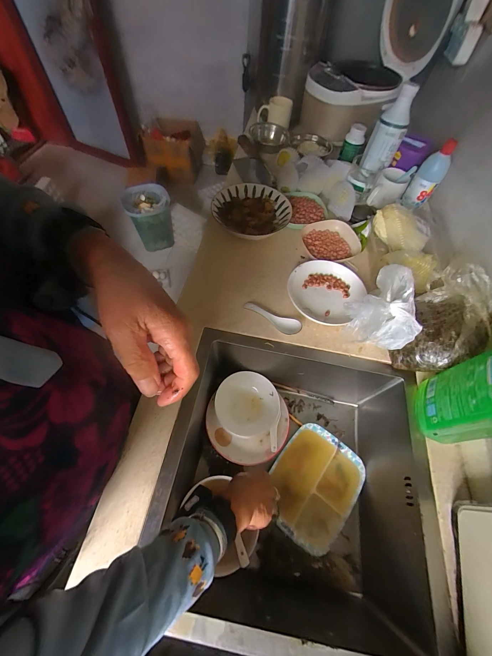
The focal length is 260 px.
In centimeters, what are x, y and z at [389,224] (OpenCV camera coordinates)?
(33.7, -24.3, 60.8)

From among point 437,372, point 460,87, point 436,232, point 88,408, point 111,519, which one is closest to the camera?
point 88,408

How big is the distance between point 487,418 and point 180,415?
17.95 inches

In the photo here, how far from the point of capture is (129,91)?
202.1 centimetres

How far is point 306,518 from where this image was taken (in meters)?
0.558

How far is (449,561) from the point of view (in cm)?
38.5

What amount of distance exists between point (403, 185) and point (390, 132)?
0.135 m

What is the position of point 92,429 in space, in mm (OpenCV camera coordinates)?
(-151, 100, 254)

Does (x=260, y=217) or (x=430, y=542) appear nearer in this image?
(x=430, y=542)

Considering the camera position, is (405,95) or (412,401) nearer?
(412,401)

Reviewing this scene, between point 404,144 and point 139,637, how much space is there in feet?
3.543

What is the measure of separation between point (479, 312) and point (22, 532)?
2.102 ft

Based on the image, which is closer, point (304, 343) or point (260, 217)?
point (304, 343)

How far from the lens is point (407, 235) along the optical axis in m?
0.642

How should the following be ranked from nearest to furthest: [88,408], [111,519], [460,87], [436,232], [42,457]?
[42,457], [88,408], [111,519], [436,232], [460,87]

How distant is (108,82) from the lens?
201.5cm

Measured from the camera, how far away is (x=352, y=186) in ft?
2.480

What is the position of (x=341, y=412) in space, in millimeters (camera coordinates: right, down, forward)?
(254, 226, 690)

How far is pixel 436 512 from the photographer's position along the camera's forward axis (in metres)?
0.419

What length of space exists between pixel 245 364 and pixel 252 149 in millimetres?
789

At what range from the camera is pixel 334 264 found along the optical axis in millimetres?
622

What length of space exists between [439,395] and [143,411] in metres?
0.506

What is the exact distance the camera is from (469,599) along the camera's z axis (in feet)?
1.128
